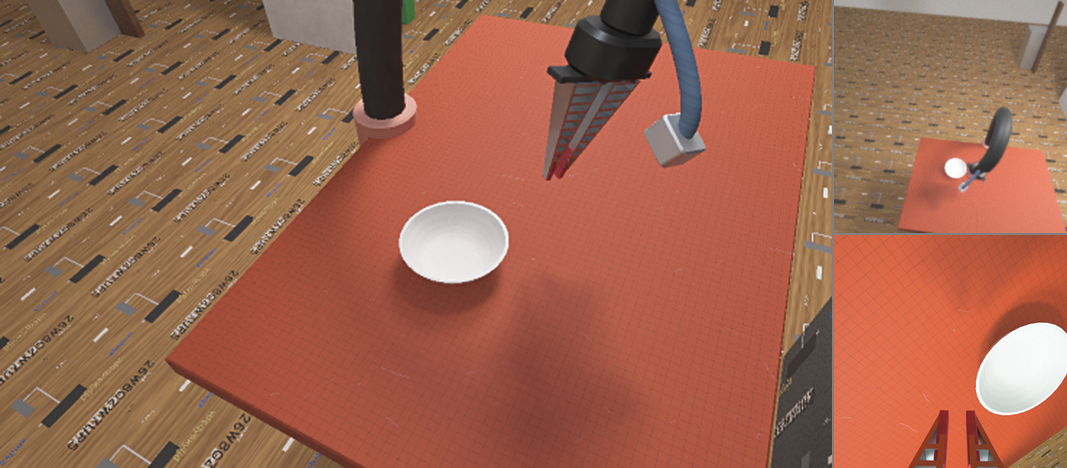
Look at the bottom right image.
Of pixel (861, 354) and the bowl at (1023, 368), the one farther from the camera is the bowl at (1023, 368).
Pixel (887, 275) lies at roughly 156mm from the camera.
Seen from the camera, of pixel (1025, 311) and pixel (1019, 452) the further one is pixel (1019, 452).
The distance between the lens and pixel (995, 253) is 169mm.
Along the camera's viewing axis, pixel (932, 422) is 243mm out.
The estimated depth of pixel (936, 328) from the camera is 187mm.
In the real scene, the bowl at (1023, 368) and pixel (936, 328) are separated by 122mm, point to point.
